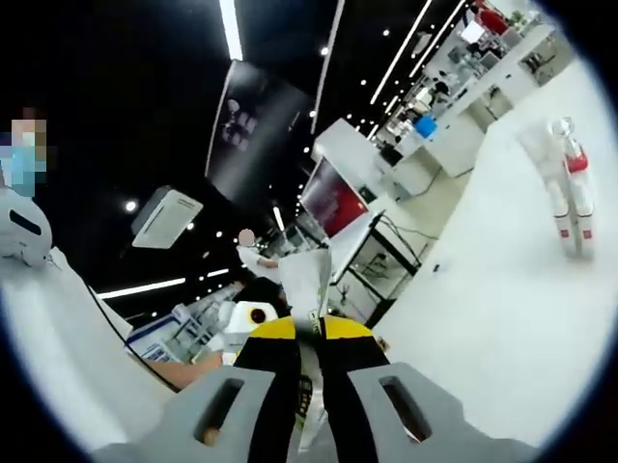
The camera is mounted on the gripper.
Pixel (x=176, y=286) appears at a camera distance of 4.31 metres.
Pixel (x=366, y=265) appears at a camera distance of 2.41 metres.
Pixel (x=437, y=112) appears at a camera distance of 3.19 metres.
Pixel (x=411, y=152) appears at a camera distance of 2.86 metres.
Pixel (x=458, y=225) appears at a camera distance of 0.47 metres.
Pixel (x=212, y=100) appears at a camera distance of 1.84 metres.
